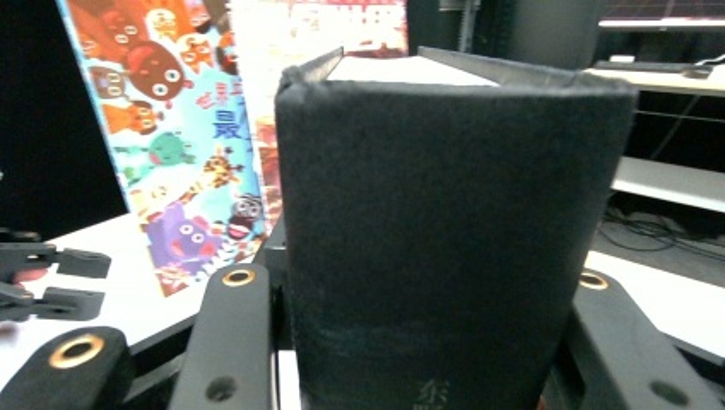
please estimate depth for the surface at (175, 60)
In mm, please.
307 millimeters.

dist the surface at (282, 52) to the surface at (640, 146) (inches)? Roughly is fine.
73 inches.

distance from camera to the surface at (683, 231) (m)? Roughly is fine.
1.76 meters.

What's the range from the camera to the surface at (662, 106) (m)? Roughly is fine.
1.54 meters.

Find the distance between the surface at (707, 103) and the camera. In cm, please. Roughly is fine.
146 centimeters.

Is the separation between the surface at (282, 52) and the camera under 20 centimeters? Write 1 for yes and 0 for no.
0

